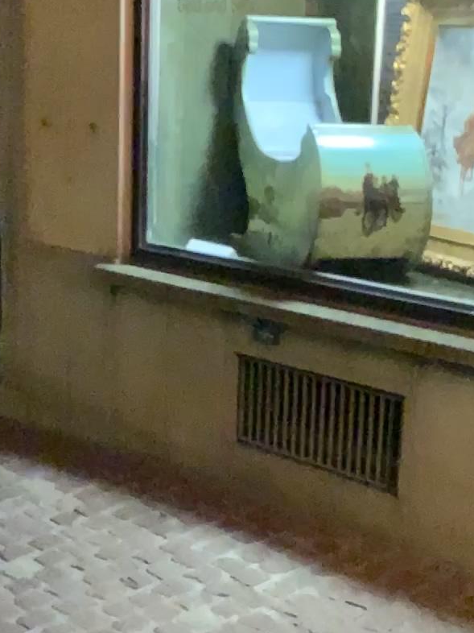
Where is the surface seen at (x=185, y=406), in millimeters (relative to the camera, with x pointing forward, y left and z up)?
(4395, 176, -309)

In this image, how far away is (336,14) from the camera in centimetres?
475

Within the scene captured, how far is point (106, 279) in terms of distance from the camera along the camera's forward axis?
4.57 m

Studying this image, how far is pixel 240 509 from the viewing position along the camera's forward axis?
3991 mm

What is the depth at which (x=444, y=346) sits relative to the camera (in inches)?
140

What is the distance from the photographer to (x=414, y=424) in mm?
3726

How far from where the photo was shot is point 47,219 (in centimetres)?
478

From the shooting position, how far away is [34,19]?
4686 mm

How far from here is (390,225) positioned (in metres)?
4.13

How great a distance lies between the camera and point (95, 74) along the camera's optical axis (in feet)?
14.7

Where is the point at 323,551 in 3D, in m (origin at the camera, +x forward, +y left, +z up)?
(3.68, -0.25, -0.68)
